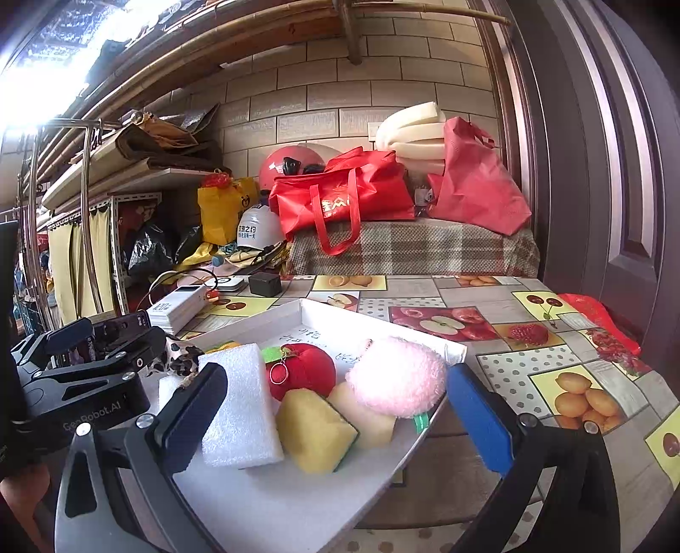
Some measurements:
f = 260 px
Question: Find the distance between the surface at 495,219 and the camera.
Answer: About 577mm

Question: Need depth of the surface at 286,108 from the camera.
Answer: About 931mm

Question: the surface at 467,440 vs the surface at 485,192, which is further away
Answer: The surface at 485,192

Question: What is the depth value of the surface at 340,97?
Answer: About 885mm

Question: What's nearer the camera in this picture, the surface at 505,270 or the surface at 335,160?
Answer: The surface at 505,270

